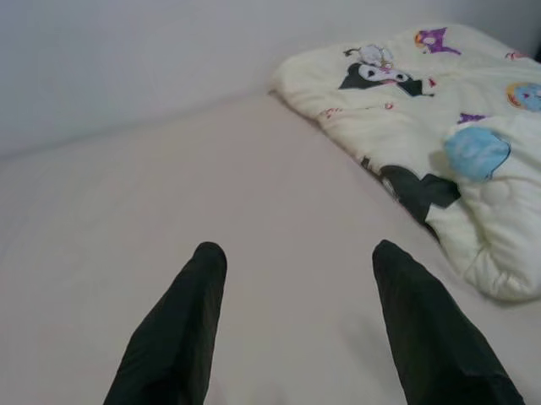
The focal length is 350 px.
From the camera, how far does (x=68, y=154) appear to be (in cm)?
79.9

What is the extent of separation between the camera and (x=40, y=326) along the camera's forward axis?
0.475 meters

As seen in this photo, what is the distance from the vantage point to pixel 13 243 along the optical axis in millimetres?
595

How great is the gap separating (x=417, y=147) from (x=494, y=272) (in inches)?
9.90

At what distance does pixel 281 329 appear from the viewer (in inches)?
17.44

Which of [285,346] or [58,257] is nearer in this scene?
[285,346]

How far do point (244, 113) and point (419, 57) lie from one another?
1.559ft

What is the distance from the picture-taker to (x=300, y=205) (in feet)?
1.956

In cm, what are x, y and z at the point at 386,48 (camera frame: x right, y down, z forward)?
(29.8, -40.5, 90.0)

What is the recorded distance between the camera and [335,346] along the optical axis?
0.422 metres

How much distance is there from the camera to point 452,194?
0.525 meters

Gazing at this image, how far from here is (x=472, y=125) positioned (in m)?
0.507

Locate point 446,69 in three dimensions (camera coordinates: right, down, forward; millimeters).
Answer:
(428, -328, 844)

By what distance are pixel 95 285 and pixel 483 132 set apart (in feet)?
2.010

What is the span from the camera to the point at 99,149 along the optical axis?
0.800 meters

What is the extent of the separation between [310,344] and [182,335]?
15.61 inches

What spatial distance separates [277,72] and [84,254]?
612 millimetres

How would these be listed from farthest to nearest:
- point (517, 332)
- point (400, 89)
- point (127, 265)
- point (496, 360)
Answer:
point (400, 89) > point (127, 265) > point (517, 332) > point (496, 360)

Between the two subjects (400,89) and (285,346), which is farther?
(400,89)

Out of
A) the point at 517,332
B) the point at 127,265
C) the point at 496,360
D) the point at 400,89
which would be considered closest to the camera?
the point at 496,360

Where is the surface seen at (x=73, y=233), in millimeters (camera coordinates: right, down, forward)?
(-351, 55, 600)

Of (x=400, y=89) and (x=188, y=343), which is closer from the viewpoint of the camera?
(x=188, y=343)

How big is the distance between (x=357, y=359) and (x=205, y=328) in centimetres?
38.7
